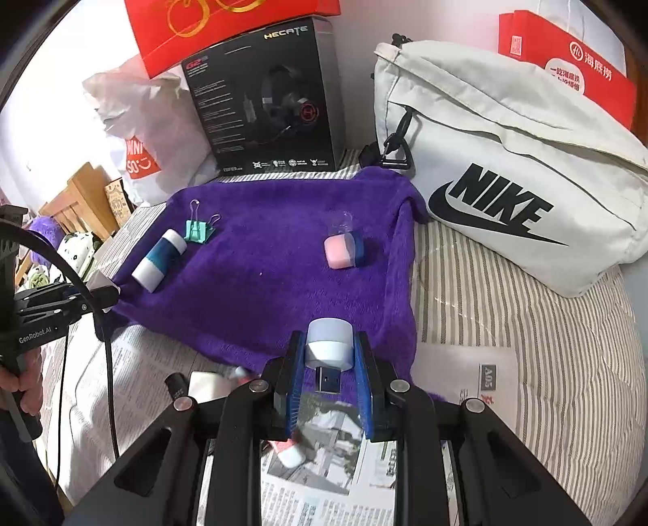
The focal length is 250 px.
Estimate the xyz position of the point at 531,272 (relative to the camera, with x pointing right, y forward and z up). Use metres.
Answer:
(0.204, 0.191, 0.003)

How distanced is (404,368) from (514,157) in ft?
0.619

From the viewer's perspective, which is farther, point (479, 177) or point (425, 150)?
point (425, 150)

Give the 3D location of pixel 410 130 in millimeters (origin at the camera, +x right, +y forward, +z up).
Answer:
(76, 196, 136)

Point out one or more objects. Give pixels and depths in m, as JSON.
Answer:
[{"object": "small USB lamp", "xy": [329, 344], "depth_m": 0.110}]

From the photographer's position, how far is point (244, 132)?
31.7cm

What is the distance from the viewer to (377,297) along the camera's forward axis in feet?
0.677

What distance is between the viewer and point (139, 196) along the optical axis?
36.4cm

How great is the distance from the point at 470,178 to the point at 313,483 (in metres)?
0.270

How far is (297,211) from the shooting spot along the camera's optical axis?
28.7cm

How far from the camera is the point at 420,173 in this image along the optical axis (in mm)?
219

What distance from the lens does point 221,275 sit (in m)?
0.247

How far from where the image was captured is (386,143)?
0.680 ft

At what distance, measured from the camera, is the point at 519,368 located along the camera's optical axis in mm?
151

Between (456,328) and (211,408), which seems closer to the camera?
(211,408)

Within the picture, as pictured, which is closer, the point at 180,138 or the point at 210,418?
the point at 210,418

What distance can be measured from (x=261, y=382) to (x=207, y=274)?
209 mm

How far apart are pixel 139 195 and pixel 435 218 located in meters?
0.506
